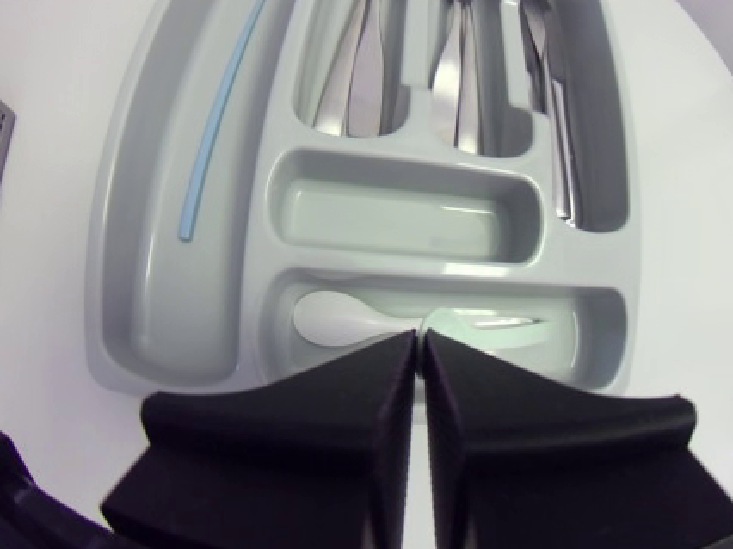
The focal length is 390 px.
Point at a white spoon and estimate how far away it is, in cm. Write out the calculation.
Pixel: (341, 312)
Edges: (291, 319), (403, 319)
Apparent size = 403 - 291 = 112 px
Physical size ~ 5.6 cm
Depth = focal length * physical size / apparent size = 390 * 5.6 / 112 = 19.5 cm
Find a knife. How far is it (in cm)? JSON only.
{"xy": [553, 104], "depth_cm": 24.8}
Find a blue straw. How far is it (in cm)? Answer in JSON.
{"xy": [217, 114], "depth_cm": 19.5}
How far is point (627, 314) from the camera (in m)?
0.195
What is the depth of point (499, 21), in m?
0.233
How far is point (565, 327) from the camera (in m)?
0.218
